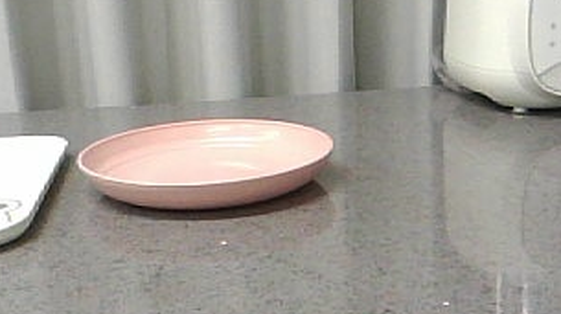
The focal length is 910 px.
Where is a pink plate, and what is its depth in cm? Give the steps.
Location: (197, 164)
Edge pixels: (78, 164), (322, 164)
Size in the image = 322 - 78 = 244 px
True size ≈ 18.8 cm
Distance = focal length * true size / size in the image = 910 * 18.8 / 244 = 70.1 cm
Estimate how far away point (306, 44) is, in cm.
106.5
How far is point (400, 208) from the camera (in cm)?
64.0
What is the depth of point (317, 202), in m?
0.661
